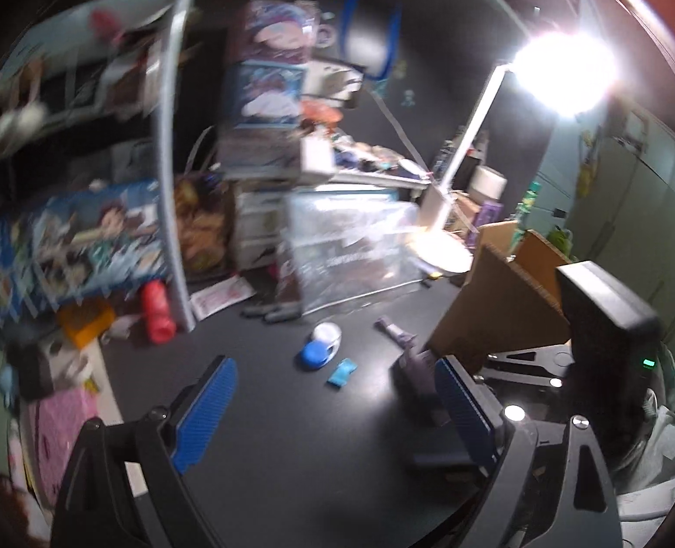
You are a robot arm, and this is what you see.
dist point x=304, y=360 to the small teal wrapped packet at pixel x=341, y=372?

44 mm

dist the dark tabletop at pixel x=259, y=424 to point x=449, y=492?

216 mm

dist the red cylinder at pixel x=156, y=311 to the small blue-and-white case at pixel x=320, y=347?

200 mm

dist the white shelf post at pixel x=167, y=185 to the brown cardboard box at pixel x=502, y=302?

332 mm

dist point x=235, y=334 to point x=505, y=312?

307 mm

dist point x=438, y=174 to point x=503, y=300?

446 mm

